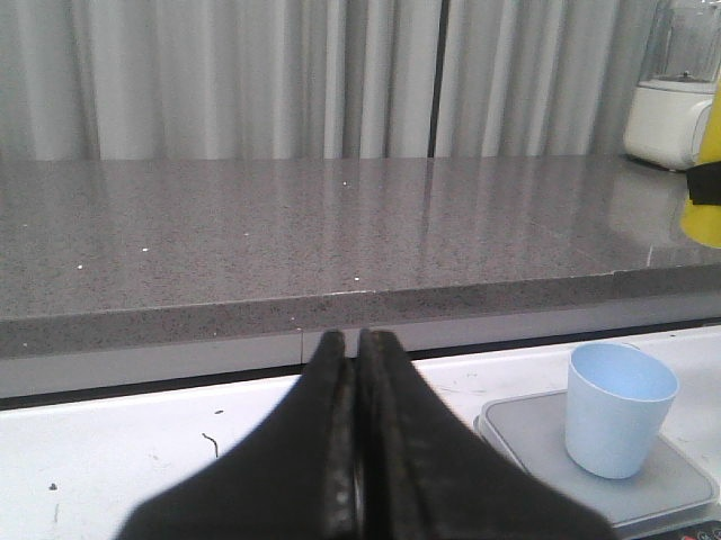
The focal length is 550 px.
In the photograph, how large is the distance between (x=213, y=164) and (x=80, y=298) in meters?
0.577

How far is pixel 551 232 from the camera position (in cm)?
78.2

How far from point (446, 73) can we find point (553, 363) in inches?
29.13

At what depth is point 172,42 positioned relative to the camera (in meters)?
1.050

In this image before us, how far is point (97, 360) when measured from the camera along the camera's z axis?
54.2 cm

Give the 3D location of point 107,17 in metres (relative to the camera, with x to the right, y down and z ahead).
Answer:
(-0.445, -0.399, 0.976)

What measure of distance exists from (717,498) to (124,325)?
521mm

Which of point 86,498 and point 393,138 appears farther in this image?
point 393,138

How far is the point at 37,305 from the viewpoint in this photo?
53.1 cm

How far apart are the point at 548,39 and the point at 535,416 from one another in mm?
966

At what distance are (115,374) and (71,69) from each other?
715mm

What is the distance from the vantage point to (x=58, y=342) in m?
0.523

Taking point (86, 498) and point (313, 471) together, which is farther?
point (86, 498)

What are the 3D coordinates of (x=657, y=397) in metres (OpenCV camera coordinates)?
(0.217, 0.112, 0.409)

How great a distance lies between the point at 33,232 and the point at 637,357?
2.272 feet

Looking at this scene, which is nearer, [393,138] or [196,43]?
[196,43]

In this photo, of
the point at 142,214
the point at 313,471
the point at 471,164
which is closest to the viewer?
the point at 313,471

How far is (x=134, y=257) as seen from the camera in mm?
644

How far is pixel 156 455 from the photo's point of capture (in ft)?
1.589

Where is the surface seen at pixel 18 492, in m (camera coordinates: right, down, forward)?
(-0.272, 0.196, 0.440)

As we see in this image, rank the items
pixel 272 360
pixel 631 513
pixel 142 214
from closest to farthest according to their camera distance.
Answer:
pixel 631 513, pixel 272 360, pixel 142 214

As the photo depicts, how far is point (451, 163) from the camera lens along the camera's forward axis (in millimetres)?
1181

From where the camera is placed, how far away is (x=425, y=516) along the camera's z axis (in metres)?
0.060
